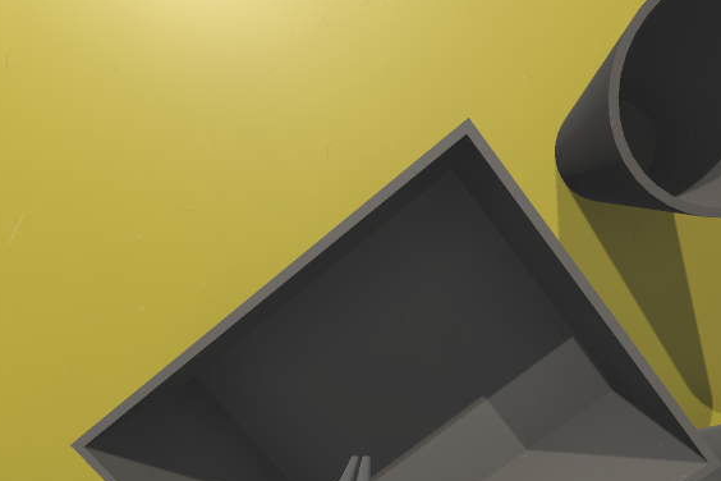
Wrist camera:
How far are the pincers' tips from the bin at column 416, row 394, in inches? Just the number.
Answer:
4.2
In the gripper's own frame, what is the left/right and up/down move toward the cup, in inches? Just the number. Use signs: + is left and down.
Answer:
-5.4, -5.0
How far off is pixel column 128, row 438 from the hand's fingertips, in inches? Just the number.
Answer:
4.3
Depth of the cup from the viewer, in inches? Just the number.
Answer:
7.2
